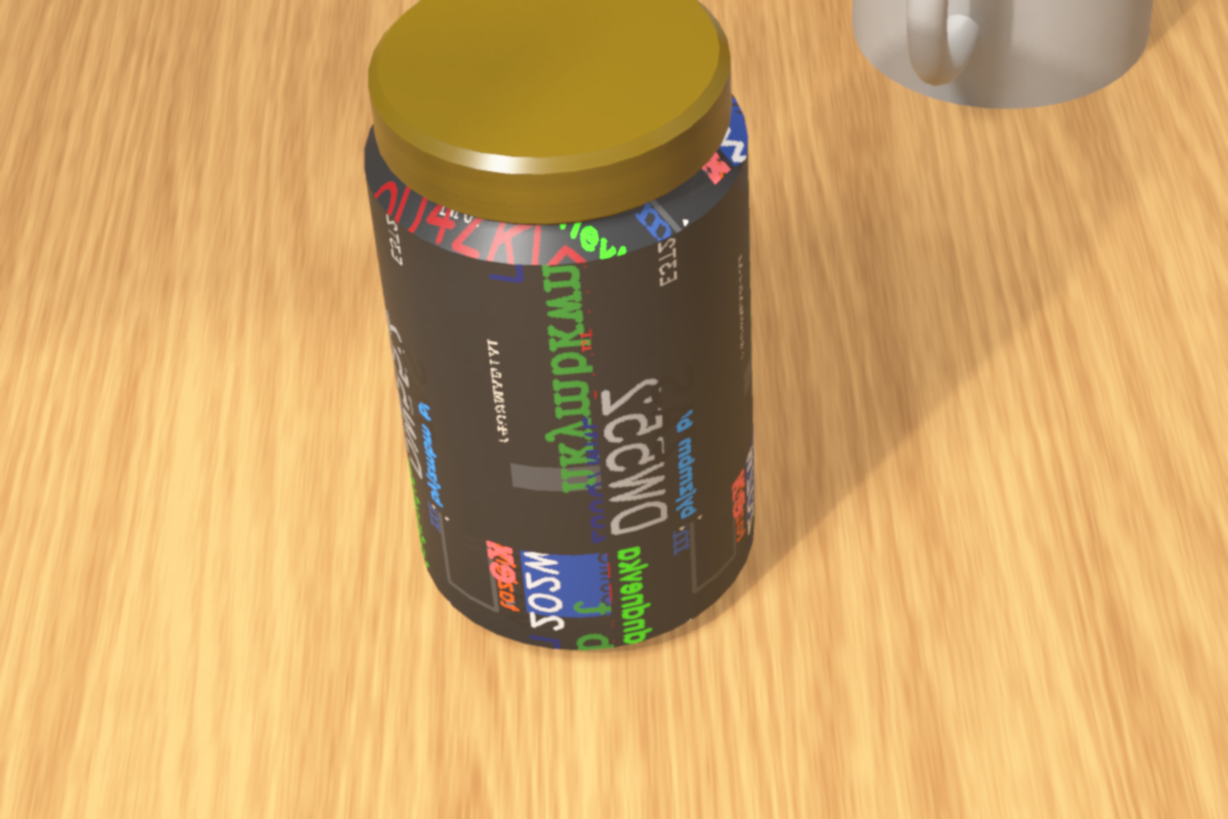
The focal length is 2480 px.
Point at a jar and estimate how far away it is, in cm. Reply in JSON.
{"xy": [568, 309], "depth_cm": 44.5}
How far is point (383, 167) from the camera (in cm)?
45.6
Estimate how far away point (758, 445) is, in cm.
55.7
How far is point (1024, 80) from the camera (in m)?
0.639
